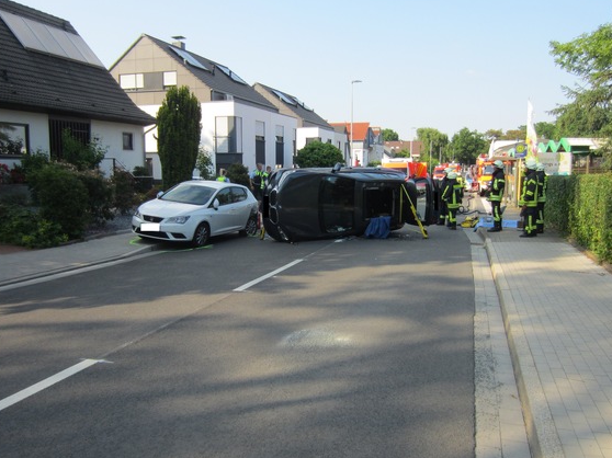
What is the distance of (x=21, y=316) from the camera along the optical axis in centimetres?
698

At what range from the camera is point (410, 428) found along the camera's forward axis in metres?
4.05

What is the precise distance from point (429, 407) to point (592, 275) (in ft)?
20.0

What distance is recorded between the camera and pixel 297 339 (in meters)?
6.14

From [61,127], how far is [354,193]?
11580 millimetres

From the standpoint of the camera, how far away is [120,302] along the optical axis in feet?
25.2

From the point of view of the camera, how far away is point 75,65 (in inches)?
888

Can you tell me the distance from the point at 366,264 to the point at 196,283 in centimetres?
358

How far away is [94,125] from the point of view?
21654mm

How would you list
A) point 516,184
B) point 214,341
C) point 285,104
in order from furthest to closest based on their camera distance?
point 285,104 > point 516,184 > point 214,341

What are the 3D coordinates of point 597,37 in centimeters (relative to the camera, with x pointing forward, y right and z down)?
(1455, 759, -499)

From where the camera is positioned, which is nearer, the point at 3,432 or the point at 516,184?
the point at 3,432

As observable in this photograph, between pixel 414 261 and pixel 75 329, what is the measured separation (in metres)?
7.11

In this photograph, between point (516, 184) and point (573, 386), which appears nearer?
point (573, 386)

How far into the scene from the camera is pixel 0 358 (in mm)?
5371

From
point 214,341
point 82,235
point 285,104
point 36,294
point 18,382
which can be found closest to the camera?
point 18,382

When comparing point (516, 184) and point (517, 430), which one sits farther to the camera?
point (516, 184)

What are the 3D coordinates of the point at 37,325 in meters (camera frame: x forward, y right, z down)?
(6.54, -3.15, 1.14)

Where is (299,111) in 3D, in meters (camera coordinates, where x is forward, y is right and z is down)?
(57.67, -0.63, -12.22)

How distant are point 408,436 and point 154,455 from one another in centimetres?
173

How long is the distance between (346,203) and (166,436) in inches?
439

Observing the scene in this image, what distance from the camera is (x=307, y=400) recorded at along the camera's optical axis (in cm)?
452

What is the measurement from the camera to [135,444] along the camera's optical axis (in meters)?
3.74
